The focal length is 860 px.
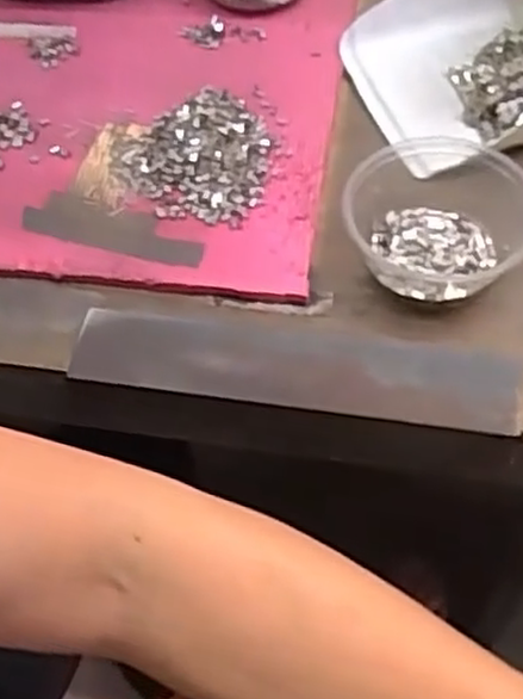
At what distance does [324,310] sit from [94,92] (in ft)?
0.817

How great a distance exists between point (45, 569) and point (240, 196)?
29.9 cm

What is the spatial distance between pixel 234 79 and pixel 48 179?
15.2 centimetres

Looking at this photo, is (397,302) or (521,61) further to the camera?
(521,61)

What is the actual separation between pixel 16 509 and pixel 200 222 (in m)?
0.279

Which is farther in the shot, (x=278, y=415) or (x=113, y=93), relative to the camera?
(x=113, y=93)

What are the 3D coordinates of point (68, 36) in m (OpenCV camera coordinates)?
(-0.147, -0.238, 0.639)

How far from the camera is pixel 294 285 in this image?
50.4 centimetres

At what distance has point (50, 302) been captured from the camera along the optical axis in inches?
20.40

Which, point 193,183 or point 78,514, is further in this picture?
point 193,183

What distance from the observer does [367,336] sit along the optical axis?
1.609 feet

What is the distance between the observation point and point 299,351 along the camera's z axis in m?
0.478

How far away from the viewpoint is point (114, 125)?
1.903 ft

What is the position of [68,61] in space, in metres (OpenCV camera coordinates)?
(-0.143, -0.213, 0.621)

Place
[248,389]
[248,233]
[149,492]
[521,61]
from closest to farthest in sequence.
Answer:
[149,492] < [248,389] < [248,233] < [521,61]

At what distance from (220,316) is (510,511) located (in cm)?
26.3

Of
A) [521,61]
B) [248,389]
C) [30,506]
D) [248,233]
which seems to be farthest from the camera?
[521,61]

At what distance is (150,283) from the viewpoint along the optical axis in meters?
0.514

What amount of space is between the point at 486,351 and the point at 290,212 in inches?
5.80

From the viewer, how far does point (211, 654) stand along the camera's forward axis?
0.317 m

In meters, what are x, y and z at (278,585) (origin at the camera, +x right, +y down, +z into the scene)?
(0.006, 0.084, 0.311)

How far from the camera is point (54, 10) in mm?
667

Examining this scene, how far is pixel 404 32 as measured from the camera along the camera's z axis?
2.030ft
